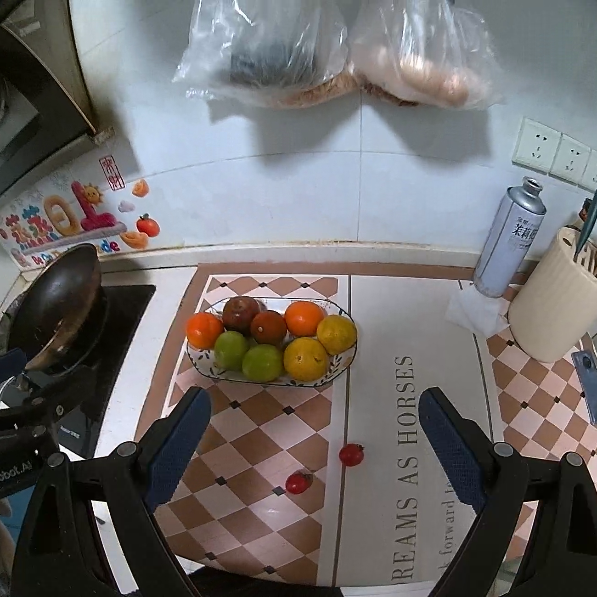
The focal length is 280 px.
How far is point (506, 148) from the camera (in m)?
0.330
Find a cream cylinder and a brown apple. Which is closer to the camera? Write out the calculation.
Cream cylinder: pixel (549, 332), depth ≈ 35.5 cm
Brown apple: pixel (237, 316), depth ≈ 43.1 cm
Compare the depths: 35.5 < 43.1
Answer: cream cylinder
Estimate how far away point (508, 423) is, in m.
0.347
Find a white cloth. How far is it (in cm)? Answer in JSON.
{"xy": [475, 312], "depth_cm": 46.2}
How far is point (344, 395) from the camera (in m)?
0.407
